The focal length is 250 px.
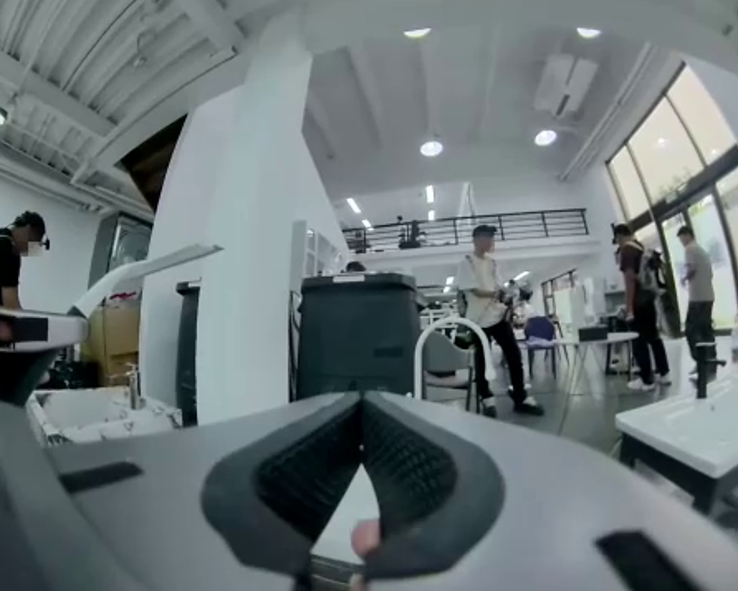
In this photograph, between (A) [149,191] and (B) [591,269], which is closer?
(A) [149,191]

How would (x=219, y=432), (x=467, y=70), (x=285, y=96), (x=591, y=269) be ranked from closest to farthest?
1. (x=219, y=432)
2. (x=285, y=96)
3. (x=467, y=70)
4. (x=591, y=269)

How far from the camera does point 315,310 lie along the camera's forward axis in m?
1.060

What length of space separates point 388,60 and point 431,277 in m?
5.073

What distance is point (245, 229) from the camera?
72.6cm

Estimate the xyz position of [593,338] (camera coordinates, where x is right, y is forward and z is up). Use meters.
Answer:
(1.092, 0.988, -0.240)

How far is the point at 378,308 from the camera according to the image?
1018 mm

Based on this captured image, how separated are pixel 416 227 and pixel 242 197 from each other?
5879 mm

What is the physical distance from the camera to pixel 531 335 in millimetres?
3235

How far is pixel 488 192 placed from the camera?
18.591 ft

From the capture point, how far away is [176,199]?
121.9 centimetres

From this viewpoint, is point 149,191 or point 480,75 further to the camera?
point 480,75

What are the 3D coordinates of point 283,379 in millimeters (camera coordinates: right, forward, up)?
(-308, 877, -313)

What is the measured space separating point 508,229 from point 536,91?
3.172m

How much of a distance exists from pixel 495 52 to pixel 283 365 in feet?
18.018

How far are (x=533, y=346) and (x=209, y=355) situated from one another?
3542 millimetres

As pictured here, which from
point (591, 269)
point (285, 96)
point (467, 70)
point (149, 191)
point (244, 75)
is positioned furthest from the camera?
point (591, 269)

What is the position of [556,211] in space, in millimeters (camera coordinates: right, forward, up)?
(4709, 5143, 1987)

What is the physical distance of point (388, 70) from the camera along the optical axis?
3571 millimetres

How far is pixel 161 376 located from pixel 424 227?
6.115 meters

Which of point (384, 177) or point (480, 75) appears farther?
point (384, 177)

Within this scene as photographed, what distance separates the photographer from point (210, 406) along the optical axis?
2.245 ft

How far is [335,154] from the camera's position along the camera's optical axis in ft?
19.250
